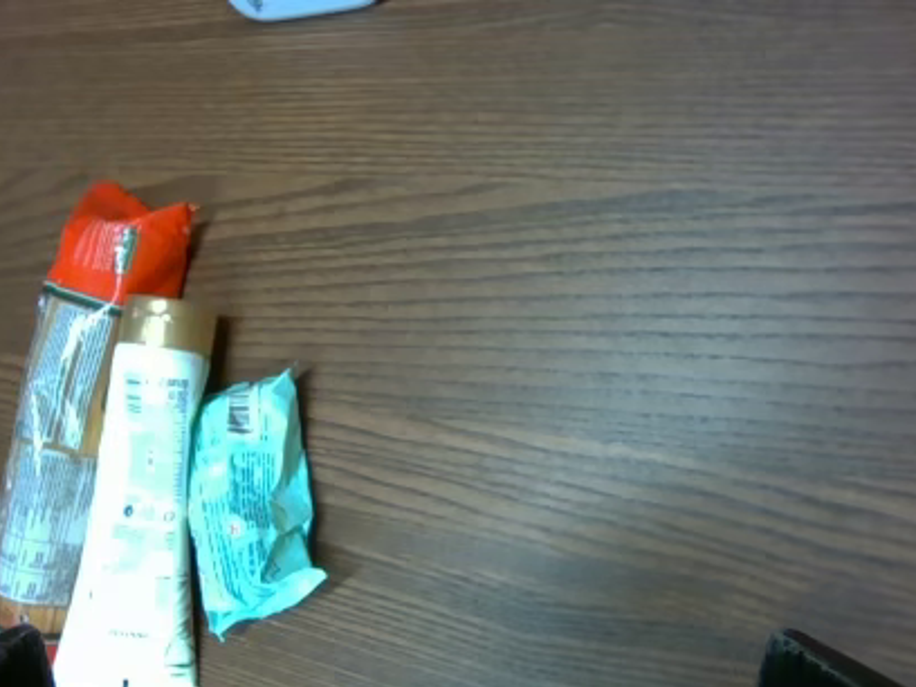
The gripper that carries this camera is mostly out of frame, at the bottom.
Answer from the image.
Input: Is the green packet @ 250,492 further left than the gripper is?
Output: yes
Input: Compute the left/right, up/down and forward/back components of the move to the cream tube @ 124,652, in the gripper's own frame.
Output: left by 5.7 in, down by 8.0 in and forward by 8.5 in
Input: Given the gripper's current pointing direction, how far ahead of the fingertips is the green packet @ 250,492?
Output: 9.2 in
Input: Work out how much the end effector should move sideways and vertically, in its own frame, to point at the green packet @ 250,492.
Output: left by 2.9 in and down by 4.6 in
